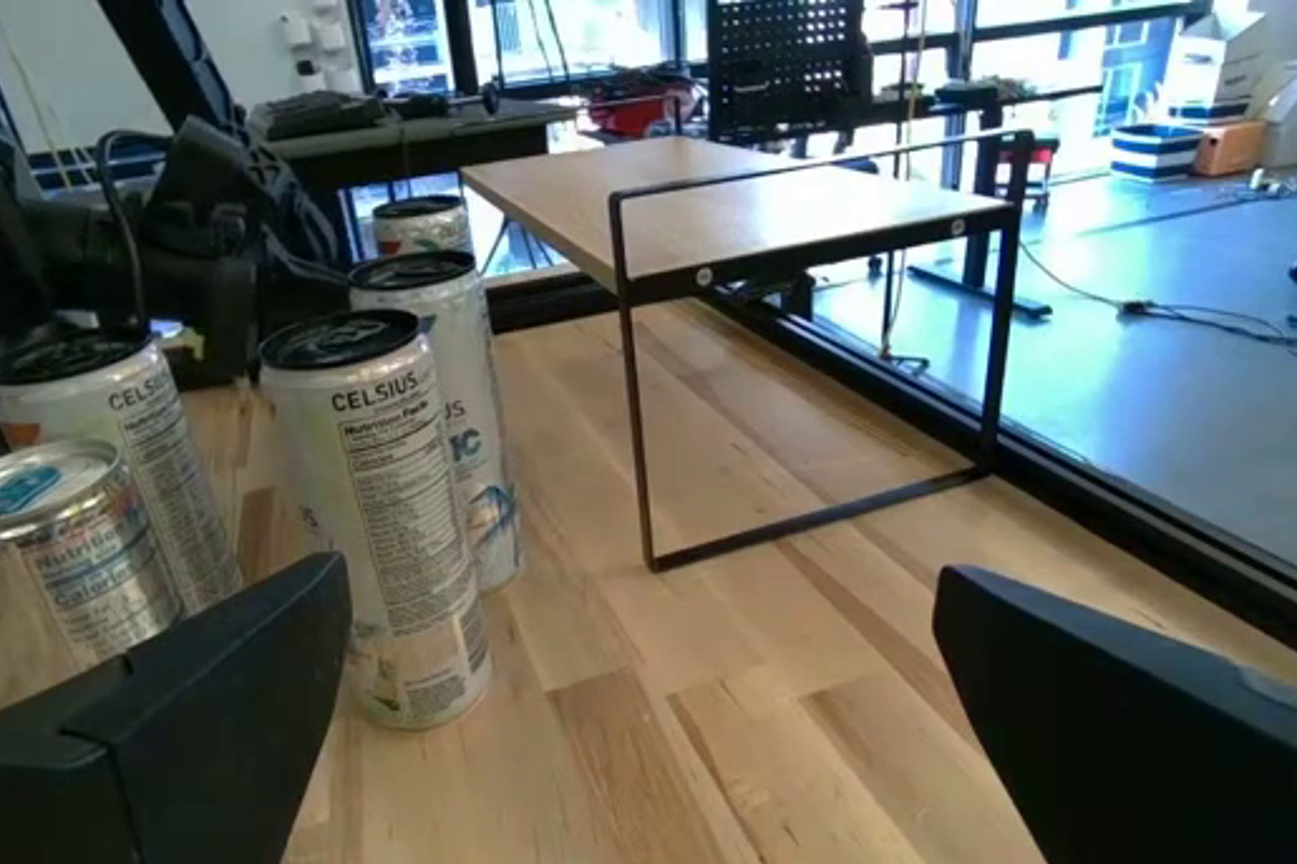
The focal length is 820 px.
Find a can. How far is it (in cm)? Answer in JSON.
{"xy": [348, 363], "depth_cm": 25.3}
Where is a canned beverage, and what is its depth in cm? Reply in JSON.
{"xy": [426, 285], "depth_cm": 32.7}
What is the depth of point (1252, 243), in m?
3.493
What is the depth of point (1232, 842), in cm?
6.8
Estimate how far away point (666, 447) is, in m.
0.518
